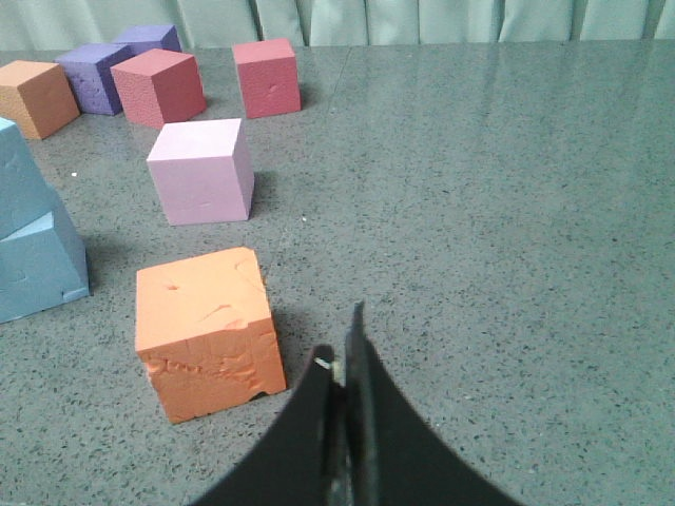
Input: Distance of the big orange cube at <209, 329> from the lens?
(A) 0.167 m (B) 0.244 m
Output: (B)
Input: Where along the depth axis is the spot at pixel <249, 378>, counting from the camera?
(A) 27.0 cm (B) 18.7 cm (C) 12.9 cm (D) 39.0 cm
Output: (A)
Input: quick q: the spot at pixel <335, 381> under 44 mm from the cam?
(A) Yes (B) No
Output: (B)
